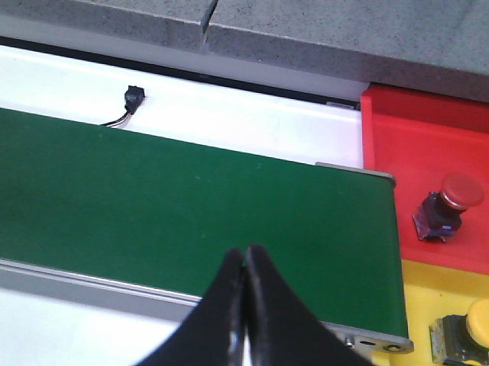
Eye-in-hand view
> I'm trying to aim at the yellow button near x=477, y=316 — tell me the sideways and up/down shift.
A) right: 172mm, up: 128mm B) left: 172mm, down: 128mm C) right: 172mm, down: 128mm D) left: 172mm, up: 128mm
C
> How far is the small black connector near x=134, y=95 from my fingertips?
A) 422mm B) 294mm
A
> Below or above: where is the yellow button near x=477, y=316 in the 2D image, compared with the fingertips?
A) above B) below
B
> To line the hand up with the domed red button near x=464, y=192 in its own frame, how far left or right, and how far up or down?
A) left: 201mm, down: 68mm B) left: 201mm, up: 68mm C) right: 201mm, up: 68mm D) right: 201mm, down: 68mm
D
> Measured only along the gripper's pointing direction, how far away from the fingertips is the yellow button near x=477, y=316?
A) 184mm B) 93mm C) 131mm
C
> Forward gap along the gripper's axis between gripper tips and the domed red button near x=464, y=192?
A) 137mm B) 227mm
B
